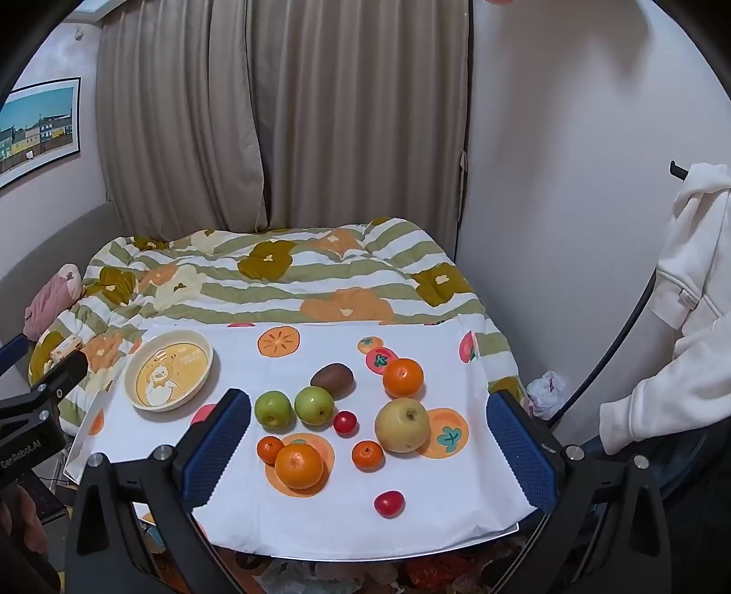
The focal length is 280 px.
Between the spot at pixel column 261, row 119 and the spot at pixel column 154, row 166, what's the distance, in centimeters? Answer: They're about 70.7 cm apart.
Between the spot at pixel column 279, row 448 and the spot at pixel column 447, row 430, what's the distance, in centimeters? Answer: They're about 23.2 cm apart.
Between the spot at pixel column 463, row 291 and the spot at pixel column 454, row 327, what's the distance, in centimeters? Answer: They're about 41.1 cm apart.
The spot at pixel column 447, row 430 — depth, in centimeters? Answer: Maybe 36.4 cm.
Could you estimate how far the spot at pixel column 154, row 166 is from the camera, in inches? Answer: The depth is 43.2 in.
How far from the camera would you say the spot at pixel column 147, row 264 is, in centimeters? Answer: I'd estimate 108.2 cm.
